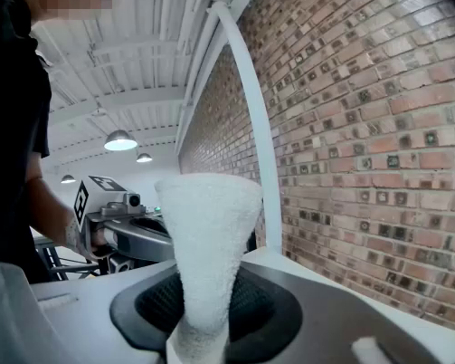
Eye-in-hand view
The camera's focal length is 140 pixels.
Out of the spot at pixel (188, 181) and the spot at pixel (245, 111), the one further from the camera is the spot at pixel (245, 111).
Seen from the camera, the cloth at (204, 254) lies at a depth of 7.1 centimeters.
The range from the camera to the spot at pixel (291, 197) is 75.7 centimeters.
